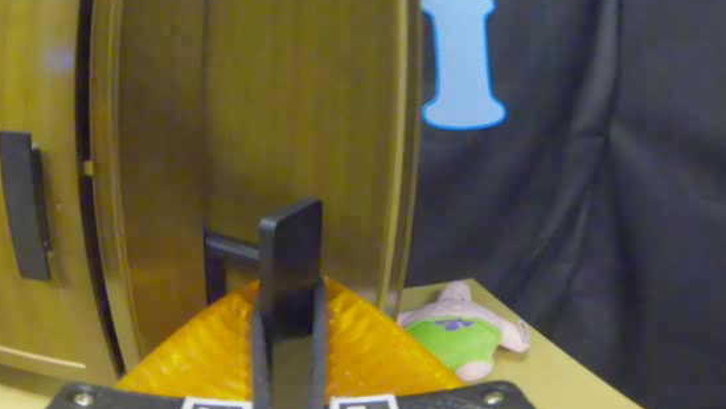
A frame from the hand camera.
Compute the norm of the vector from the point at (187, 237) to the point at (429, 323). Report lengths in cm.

54.1 centimetres

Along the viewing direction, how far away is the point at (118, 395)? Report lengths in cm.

7.7 centimetres

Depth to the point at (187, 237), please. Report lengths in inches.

6.1 inches

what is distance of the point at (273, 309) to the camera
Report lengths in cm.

12.9 centimetres

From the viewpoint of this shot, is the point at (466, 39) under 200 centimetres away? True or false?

true

